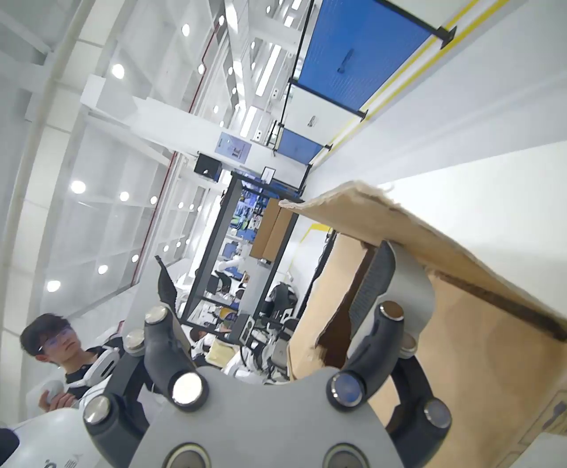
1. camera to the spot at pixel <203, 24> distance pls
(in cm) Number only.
465
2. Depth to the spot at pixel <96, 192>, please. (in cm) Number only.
442
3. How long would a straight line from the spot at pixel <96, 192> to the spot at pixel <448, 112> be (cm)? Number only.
587
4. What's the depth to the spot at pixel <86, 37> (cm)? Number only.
304
